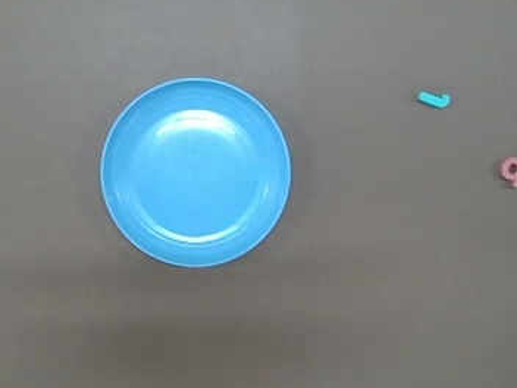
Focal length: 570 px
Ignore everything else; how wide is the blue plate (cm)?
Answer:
19.9
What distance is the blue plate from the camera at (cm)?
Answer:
61.2
